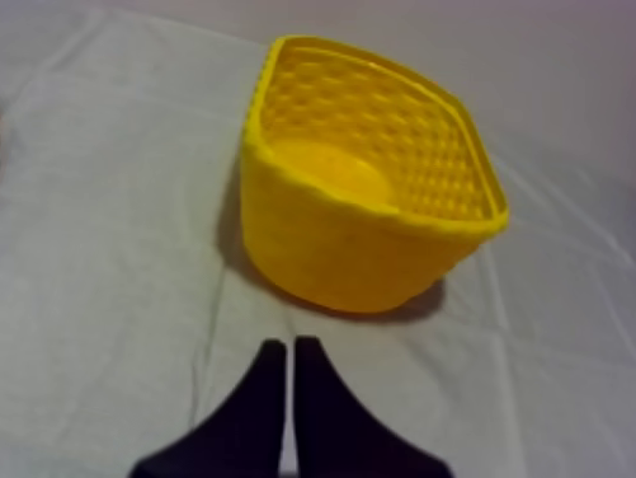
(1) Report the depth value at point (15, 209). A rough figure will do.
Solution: Maybe 31 cm.
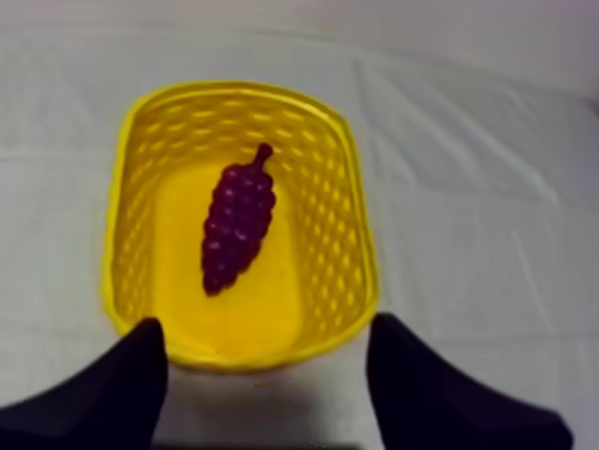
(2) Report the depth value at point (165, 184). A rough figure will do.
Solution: Maybe 41 cm.
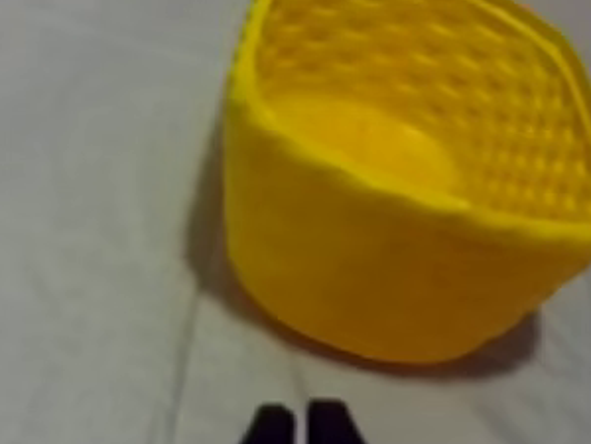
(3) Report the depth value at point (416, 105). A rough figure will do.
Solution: Maybe 46 cm.
